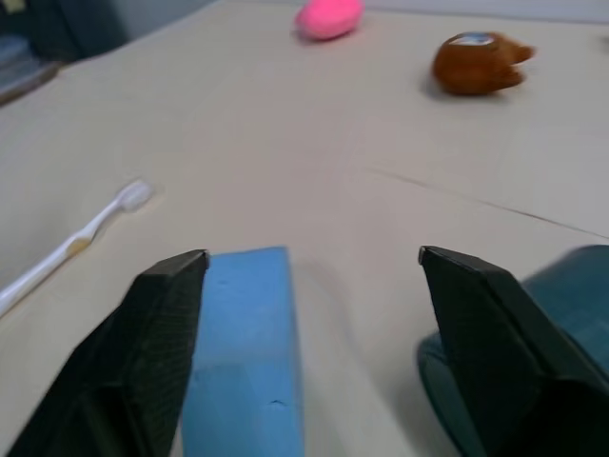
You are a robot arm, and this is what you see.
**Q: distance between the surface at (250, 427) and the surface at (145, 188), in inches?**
Roughly 10.5 in in a straight line.

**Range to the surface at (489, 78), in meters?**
I'd say 0.334 m.

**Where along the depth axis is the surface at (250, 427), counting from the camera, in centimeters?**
Around 11.4 cm.

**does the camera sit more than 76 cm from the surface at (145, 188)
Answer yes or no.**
no

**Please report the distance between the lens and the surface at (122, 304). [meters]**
Approximately 0.070 m.

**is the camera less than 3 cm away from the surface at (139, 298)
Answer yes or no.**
no

